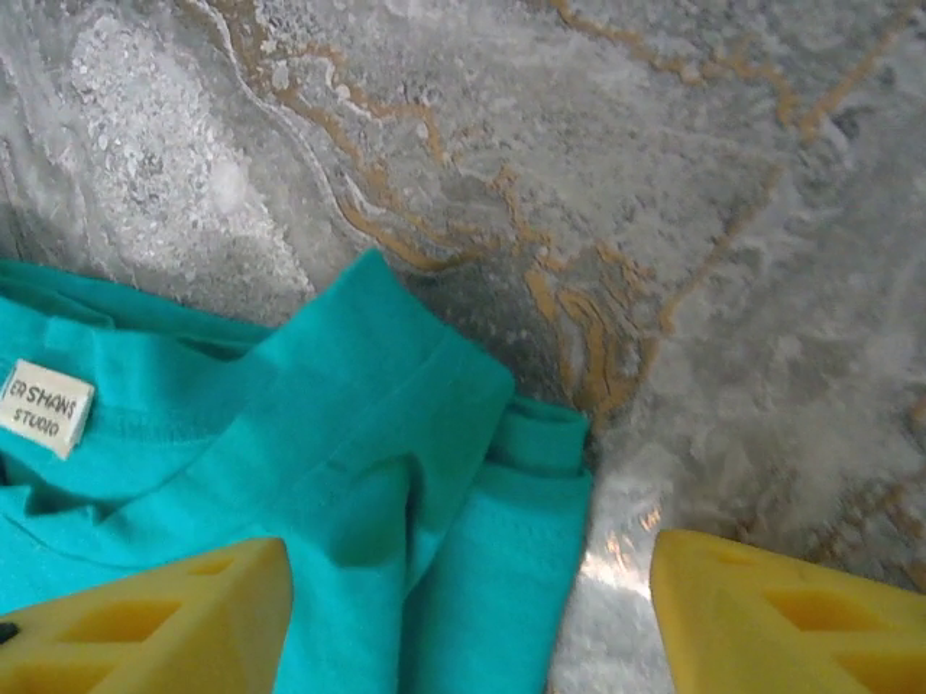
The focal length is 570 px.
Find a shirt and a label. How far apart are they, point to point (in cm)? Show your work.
Shirt: pixel (363, 434), depth ≈ 9.8 cm
Label: pixel (44, 408), depth ≈ 12.8 cm
Gap across the image ≈ 7.9 cm
Depth gap = 12.8 - 9.8 = 3.0 cm
Total distance = √(gap across the image² + depth gap²) = √(7.9² + 3.0²) = 8.5 cm
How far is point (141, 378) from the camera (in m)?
0.113
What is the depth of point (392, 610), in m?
0.101
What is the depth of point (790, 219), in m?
0.082
